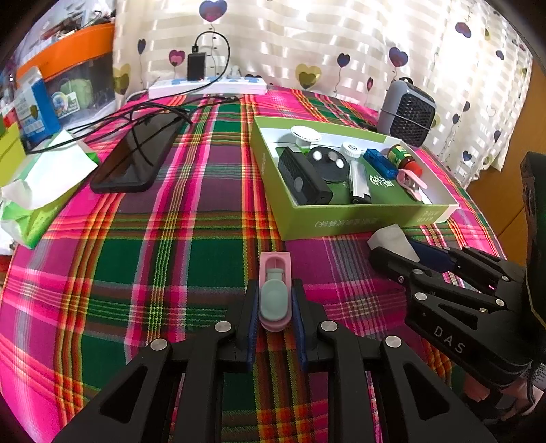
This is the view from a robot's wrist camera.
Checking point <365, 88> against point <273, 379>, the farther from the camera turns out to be point <365, 88>.
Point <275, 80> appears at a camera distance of 44.6 cm.
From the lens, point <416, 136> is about 31.0 cm away.
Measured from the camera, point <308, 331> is 7.4 cm away.
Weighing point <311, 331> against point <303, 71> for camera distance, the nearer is point <311, 331>.
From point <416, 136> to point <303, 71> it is 32.9 cm.
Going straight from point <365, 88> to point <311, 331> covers 65.4 cm.
